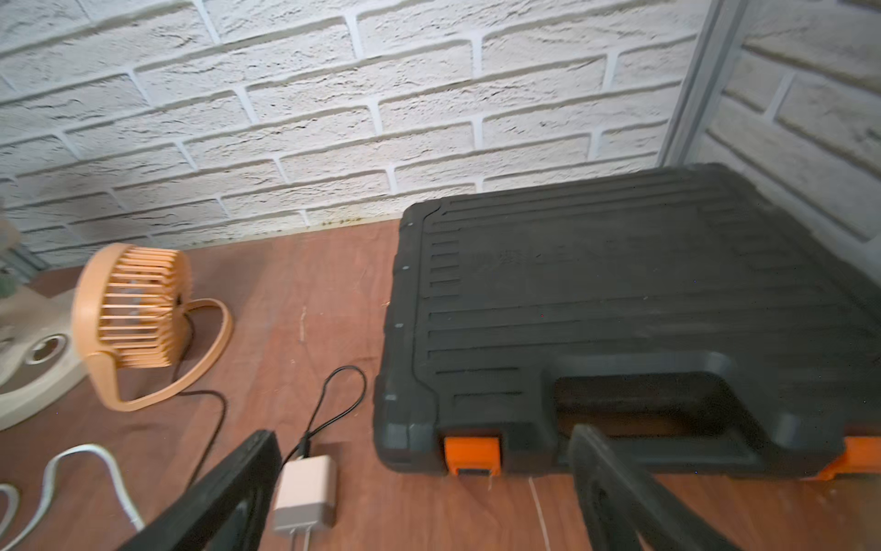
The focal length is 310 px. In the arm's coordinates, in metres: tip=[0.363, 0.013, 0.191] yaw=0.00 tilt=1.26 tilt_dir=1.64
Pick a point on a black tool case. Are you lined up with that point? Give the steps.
Black tool case: at (619, 296)
Where the gripper would land, going straight down: (484, 537)
Error right in the picture ≈ 0.131 m
Error up in the picture ≈ 0.132 m
Picture right, in the arm's axes = (cos(yaw), sin(yaw)) = (cos(0.00), sin(0.00)) = (1.000, 0.000)
Picture up, in the arm's axes = (-sin(yaw), cos(yaw)) = (0.000, 1.000)
Move = error right · picture right + error up · picture up = 0.131 · (1.000, 0.000) + 0.132 · (0.000, 1.000) = (0.131, 0.132) m
Goal = tip + move = (0.363, 0.013) + (0.131, 0.132) = (0.494, 0.145) m
Length of the move = √(0.131² + 0.132²) = 0.186 m
Lined up (within 0.02 m)? 0.186 ≥ 0.02, so no
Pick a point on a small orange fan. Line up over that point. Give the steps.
Small orange fan: at (130, 305)
Where the gripper would land, going straight down: (484, 537)
Error right in the picture ≈ -0.342 m
Error up in the picture ≈ 0.174 m
Picture right, in the arm's axes = (cos(yaw), sin(yaw)) = (cos(0.00), sin(0.00)) = (1.000, 0.000)
Picture up, in the arm's axes = (-sin(yaw), cos(yaw)) = (0.000, 1.000)
Move = error right · picture right + error up · picture up = -0.342 · (1.000, 0.000) + 0.174 · (0.000, 1.000) = (-0.342, 0.174) m
Goal = tip + move = (0.363, 0.013) + (-0.342, 0.174) = (0.021, 0.187) m
Length of the move = √((-0.342)² + 0.174²) = 0.384 m
Lined up to begin with (within 0.02 m)? 0.384 ≥ 0.02, so no
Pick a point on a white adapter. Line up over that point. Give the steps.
White adapter: at (305, 491)
Where the gripper would land, going straight down: (484, 537)
Error right in the picture ≈ -0.135 m
Error up in the picture ≈ 0.026 m
Picture right, in the arm's axes = (cos(yaw), sin(yaw)) = (cos(0.00), sin(0.00)) = (1.000, 0.000)
Picture up, in the arm's axes = (-sin(yaw), cos(yaw)) = (0.000, 1.000)
Move = error right · picture right + error up · picture up = -0.135 · (1.000, 0.000) + 0.026 · (0.000, 1.000) = (-0.135, 0.026) m
Goal = tip + move = (0.363, 0.013) + (-0.135, 0.026) = (0.228, 0.039) m
Length of the move = √((-0.135)² + 0.026²) = 0.137 m
Lined up to begin with (within 0.02 m)? 0.137 ≥ 0.02, so no
